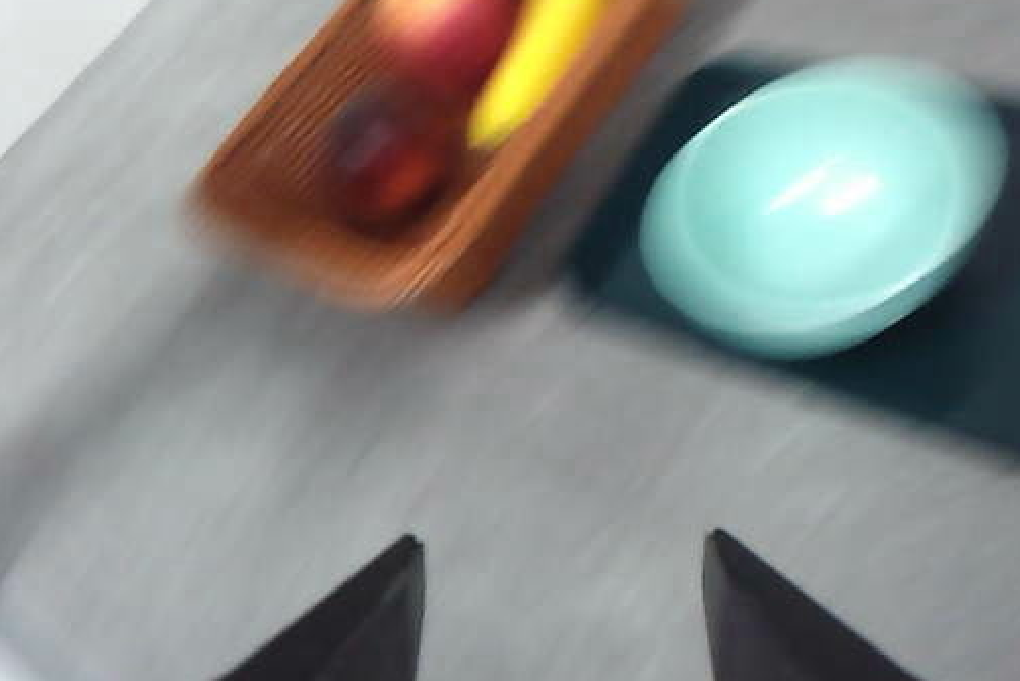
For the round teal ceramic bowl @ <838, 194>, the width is 7 inches.
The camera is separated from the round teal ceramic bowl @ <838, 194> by 16 inches.
